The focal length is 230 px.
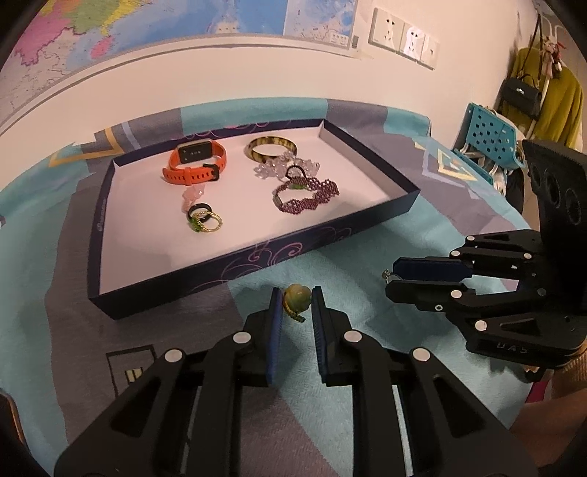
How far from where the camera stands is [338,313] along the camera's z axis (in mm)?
95

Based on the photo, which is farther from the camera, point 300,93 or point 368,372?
point 300,93

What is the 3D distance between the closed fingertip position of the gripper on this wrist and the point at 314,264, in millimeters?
43

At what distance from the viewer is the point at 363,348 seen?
7.1cm

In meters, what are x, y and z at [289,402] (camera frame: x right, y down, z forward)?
(-0.003, 0.093, 0.102)

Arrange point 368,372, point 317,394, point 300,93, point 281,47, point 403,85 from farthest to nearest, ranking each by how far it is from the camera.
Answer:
point 403,85, point 300,93, point 281,47, point 317,394, point 368,372

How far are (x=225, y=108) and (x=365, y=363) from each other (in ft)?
1.152

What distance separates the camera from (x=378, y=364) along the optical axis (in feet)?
0.202

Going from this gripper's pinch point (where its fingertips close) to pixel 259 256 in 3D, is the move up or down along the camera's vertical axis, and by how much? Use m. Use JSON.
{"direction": "up", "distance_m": 0.022}

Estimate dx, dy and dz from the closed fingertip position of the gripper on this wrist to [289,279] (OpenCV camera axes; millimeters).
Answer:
(-4, -5, 26)

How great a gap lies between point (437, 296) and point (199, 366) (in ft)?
0.428

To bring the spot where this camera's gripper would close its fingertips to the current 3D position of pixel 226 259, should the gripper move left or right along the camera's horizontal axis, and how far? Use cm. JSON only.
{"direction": "left", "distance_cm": 4.0}

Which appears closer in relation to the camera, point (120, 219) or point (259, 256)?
point (259, 256)

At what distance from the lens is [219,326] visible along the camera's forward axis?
5.00 inches

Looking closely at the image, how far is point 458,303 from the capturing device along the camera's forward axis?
0.317 feet

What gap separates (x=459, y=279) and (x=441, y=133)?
2.368 ft

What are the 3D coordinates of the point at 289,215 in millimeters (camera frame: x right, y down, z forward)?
(-5, -18, 197)

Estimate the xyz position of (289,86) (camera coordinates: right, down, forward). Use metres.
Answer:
(-0.010, -0.256, 0.322)

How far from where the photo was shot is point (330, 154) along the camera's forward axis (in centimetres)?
28.8

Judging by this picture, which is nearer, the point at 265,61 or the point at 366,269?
the point at 366,269

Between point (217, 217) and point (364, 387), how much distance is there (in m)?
0.164

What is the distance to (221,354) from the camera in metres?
0.068

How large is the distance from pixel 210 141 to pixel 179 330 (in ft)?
0.664

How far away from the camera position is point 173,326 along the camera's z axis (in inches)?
4.73

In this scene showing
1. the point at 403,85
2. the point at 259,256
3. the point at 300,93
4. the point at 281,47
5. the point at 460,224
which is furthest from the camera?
the point at 403,85

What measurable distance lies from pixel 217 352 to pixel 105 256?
0.141 m

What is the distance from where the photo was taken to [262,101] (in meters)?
0.313
